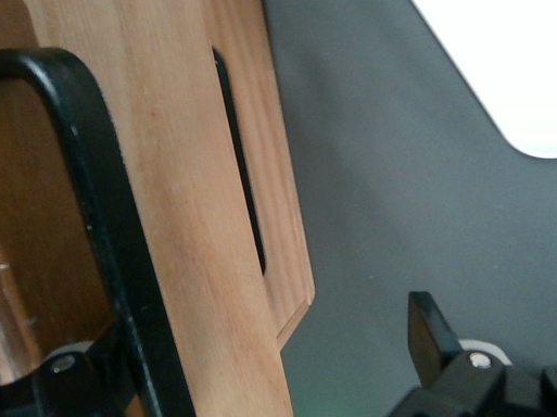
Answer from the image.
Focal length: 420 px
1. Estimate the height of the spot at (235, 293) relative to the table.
20.9 centimetres
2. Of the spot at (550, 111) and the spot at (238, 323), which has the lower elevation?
the spot at (550, 111)
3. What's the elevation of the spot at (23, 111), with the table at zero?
26.9 centimetres
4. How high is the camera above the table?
34.9 centimetres
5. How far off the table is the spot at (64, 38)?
25.2 centimetres
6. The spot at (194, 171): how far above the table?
21.2 centimetres
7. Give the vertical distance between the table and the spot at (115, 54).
23.5 centimetres
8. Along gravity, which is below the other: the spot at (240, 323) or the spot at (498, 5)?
the spot at (498, 5)
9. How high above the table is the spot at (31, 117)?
26.7 centimetres
